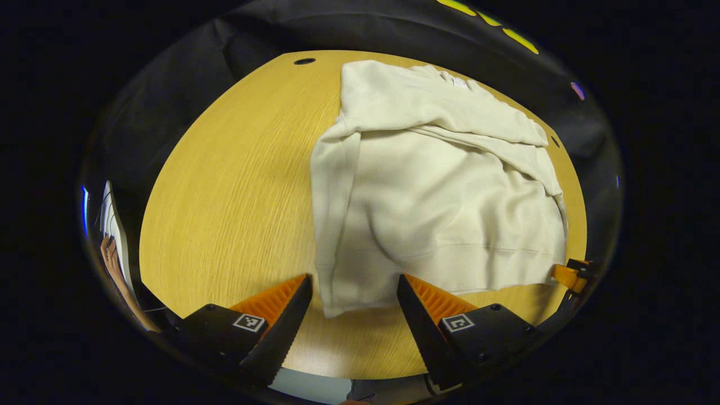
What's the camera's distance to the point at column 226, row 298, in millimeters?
Around 122 millimeters
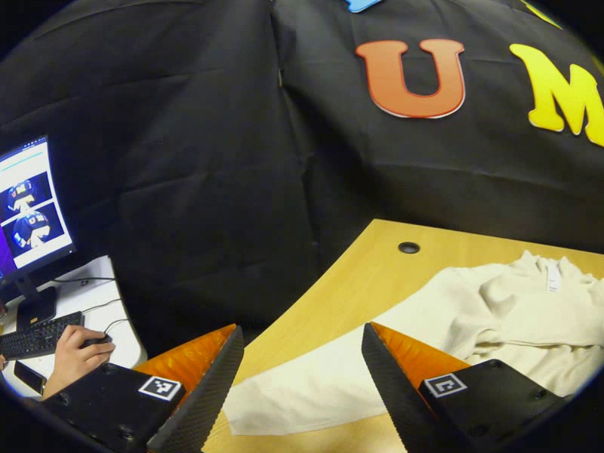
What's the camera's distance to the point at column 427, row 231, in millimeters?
Around 636 millimeters
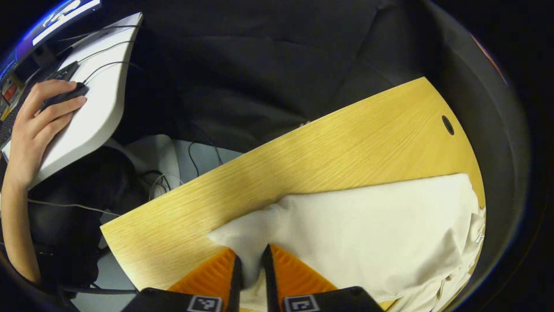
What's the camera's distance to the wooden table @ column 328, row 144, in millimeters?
Around 189 millimeters
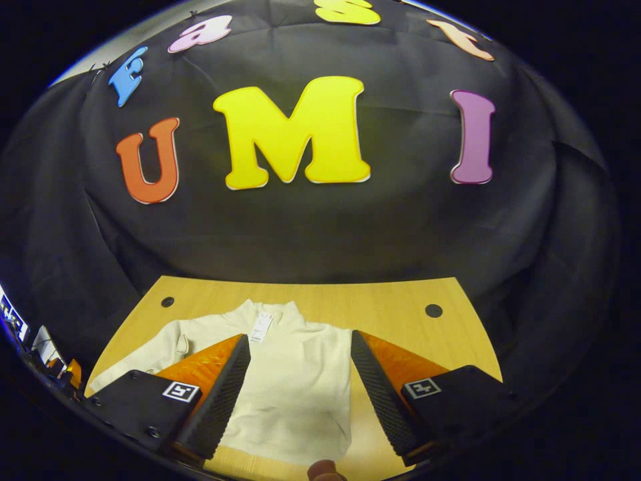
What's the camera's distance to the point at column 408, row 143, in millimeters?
Around 445 millimeters
